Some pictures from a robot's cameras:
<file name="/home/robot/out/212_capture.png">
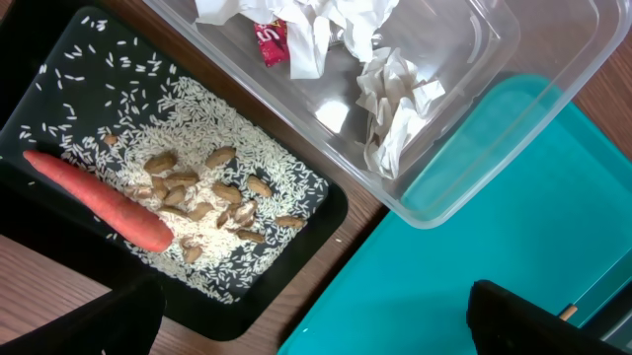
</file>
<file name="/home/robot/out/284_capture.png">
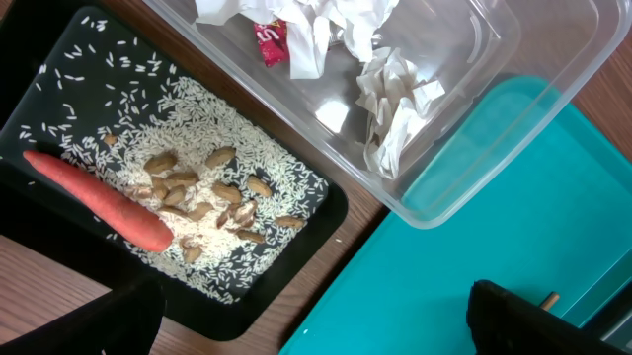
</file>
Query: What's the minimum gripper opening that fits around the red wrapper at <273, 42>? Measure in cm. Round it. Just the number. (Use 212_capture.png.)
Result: 2
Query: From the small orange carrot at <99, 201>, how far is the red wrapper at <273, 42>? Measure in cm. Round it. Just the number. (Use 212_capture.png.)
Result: 19
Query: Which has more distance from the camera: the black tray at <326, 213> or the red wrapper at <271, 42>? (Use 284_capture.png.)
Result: black tray
